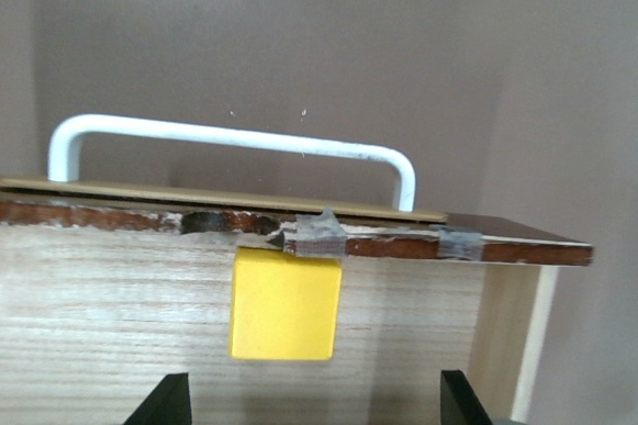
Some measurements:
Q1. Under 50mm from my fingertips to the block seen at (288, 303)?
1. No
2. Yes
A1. 2

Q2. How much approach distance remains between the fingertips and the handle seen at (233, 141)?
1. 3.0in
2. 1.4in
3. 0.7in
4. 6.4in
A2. 2

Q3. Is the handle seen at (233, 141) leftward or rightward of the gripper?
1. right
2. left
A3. 2

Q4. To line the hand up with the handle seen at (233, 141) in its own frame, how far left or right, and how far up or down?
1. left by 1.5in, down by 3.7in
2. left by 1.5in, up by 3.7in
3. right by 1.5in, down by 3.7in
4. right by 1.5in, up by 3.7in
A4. 2

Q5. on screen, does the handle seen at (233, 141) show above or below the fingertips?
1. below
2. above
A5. 2

